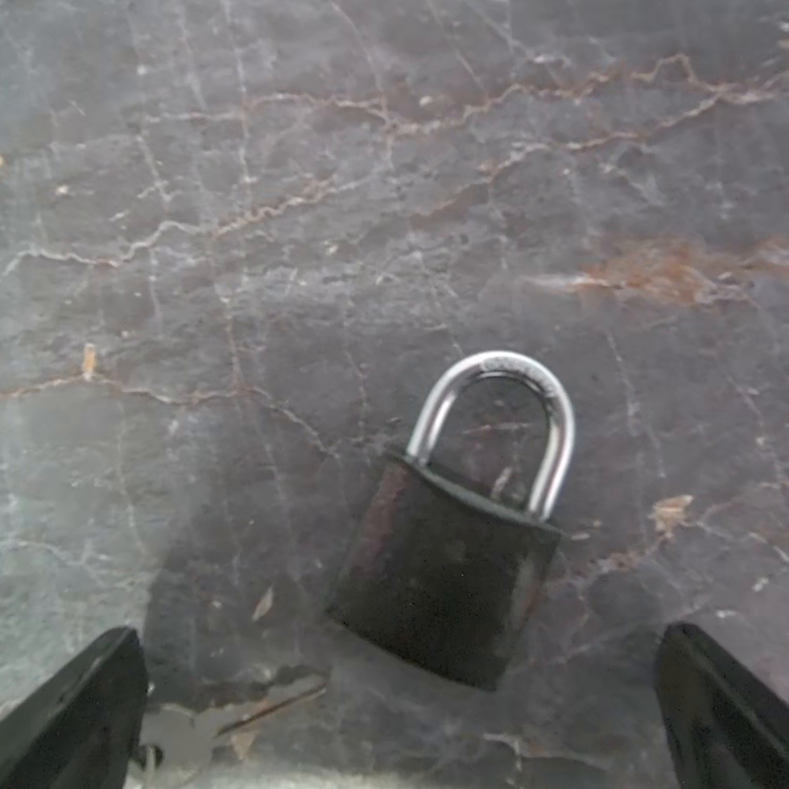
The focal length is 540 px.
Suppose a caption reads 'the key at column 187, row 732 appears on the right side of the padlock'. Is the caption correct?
No.
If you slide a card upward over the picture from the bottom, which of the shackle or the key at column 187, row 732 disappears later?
The shackle.
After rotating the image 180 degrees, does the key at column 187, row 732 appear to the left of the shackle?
No.
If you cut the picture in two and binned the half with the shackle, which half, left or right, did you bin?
Right.
